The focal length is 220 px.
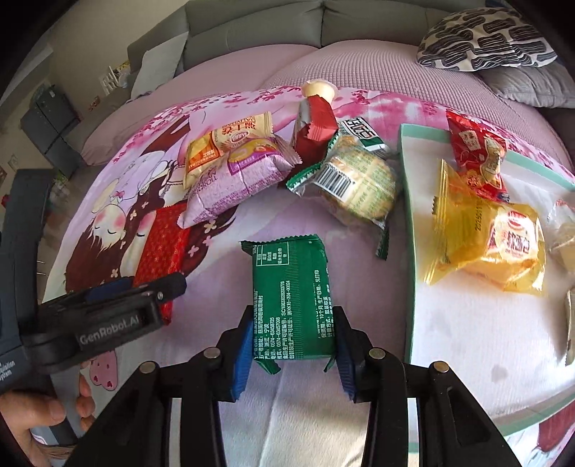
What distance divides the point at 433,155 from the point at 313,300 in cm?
17.2

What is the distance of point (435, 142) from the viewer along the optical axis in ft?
0.501

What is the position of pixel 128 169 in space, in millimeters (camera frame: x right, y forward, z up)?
(-262, 264, 137)

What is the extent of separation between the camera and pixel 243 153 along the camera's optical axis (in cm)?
15.1

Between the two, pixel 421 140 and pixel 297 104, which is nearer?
pixel 421 140

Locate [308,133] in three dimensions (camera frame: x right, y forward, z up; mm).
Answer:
(11, 128, 78)

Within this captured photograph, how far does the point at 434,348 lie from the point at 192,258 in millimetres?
188

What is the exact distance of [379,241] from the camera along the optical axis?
139 mm

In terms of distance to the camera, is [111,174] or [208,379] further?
[111,174]

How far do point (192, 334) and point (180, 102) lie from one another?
0.603 meters

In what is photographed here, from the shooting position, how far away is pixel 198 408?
4.9cm

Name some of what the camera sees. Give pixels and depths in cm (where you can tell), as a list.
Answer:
- flat green foil packet (293, 300): 11.1 cm
- clear round biscuit pack (354, 183)
- crinkled yellow packet (485, 237)
- small red packet (478, 155)
- mint-rimmed white tray (412, 230): 10.9 cm

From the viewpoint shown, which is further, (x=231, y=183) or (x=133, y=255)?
(x=133, y=255)

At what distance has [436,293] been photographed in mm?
116

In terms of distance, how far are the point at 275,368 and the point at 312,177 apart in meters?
0.117

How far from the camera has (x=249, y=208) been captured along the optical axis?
0.180 meters

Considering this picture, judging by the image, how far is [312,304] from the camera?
4.32 inches

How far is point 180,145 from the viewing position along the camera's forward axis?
25.2 centimetres
